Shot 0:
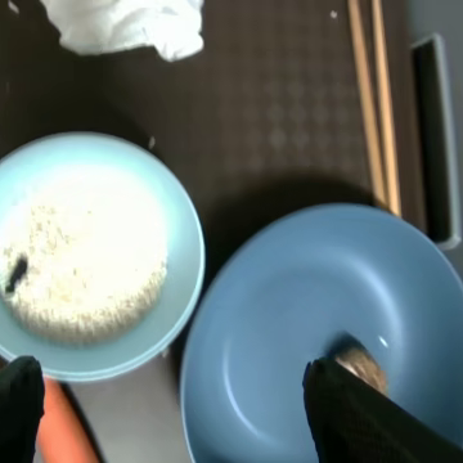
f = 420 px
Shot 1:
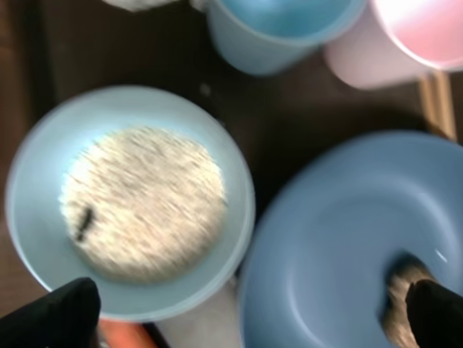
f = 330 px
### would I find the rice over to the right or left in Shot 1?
Left

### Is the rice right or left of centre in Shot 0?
Left

